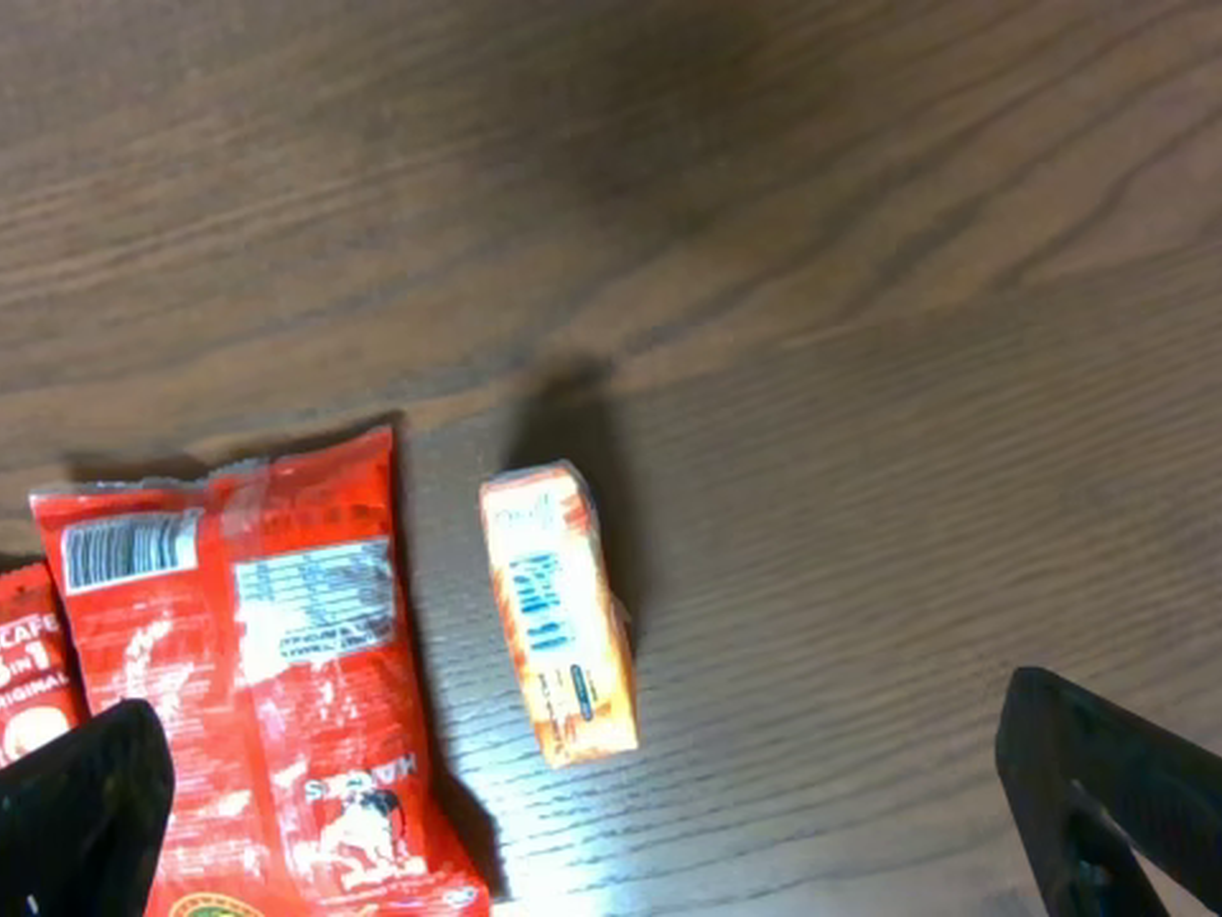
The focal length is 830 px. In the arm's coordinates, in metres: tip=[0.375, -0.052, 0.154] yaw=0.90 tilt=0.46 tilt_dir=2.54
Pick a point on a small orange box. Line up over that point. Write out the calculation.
Small orange box: at (551, 584)
Spot straight below the gripper: (581, 607)
Offset right in the image ≈ -0.007 m
Offset up in the image ≈ 0.006 m
Image right, in the arm's axes = (cos(yaw), sin(yaw)) = (cos(0.90), sin(0.90)) = (0.622, 0.783)
Image up, in the arm's axes = (-sin(yaw), cos(yaw)) = (-0.783, 0.622)
Move = offset right * image right + offset up * image up = -0.007 * (0.622, 0.783) + 0.006 * (-0.783, 0.622) = (-0.009, -0.002) m
Target = tip + move = (0.375, -0.052) + (-0.009, -0.002) = (0.366, -0.054) m
Length of the move = sqrt((-0.009)^2 + (-0.002)^2) = 0.009 m
Lined up to begin with (within 0.02 m)? 0.009 < 0.02, so yes
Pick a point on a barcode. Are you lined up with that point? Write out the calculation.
Barcode: at (120, 548)
Spot straight below the gripper: (581, 607)
Offset right in the image ≈ -0.133 m
Offset up in the image ≈ 0.012 m
Image right, in the arm's axes = (cos(yaw), sin(yaw)) = (cos(0.90), sin(0.90)) = (0.622, 0.783)
Image up, in the arm's axes = (-sin(yaw), cos(yaw)) = (-0.783, 0.622)
Move = offset right * image right + offset up * image up = -0.133 * (0.622, 0.783) + 0.012 * (-0.783, 0.622) = (-0.092, -0.097) m
Target = tip + move = (0.375, -0.052) + (-0.092, -0.097) = (0.283, -0.149) m
Length of the move = sqrt((-0.092)^2 + (-0.097)^2) = 0.134 m
Lined up (within 0.02 m)? 0.134 >= 0.02, so no
